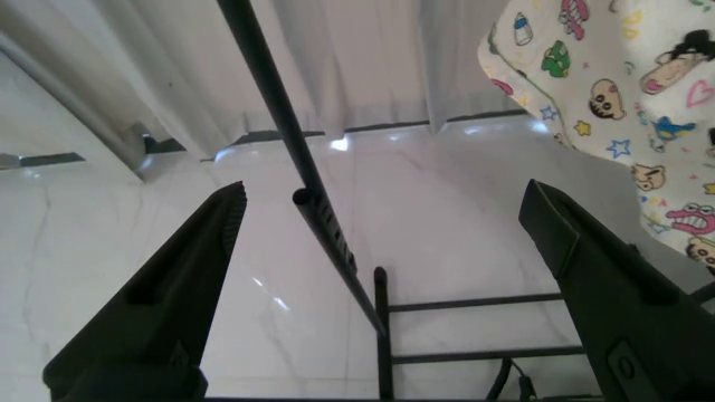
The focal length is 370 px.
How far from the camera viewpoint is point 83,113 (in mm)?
1238

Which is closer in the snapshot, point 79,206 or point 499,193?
point 499,193

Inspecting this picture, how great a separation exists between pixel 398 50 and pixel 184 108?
772 mm

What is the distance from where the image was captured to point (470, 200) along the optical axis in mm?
1202

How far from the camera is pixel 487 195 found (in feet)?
3.929

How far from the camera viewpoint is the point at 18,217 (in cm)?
150.5

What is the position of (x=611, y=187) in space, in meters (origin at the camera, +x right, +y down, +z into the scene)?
(0.815, -0.056, 1.137)

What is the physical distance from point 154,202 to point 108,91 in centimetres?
43.6

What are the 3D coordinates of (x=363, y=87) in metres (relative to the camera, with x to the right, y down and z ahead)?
(0.029, -0.413, 1.273)

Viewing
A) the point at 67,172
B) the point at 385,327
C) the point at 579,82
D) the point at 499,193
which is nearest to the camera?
the point at 579,82

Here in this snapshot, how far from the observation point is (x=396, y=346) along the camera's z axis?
1008 millimetres

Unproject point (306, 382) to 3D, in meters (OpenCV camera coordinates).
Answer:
(-0.135, 0.496, 0.999)

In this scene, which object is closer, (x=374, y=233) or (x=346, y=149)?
(x=374, y=233)

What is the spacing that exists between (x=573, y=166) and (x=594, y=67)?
0.905 meters

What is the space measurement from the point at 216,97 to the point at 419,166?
2.609 ft

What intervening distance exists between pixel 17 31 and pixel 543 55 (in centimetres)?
138.3

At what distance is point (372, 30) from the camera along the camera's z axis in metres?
1.079

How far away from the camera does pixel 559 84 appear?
1.552ft

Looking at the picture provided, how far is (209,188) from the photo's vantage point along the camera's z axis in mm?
1395

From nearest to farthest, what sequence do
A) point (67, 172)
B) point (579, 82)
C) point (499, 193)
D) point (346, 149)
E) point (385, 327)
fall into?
point (579, 82)
point (385, 327)
point (499, 193)
point (346, 149)
point (67, 172)

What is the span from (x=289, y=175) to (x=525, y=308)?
0.906 m

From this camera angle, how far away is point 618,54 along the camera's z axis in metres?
0.374
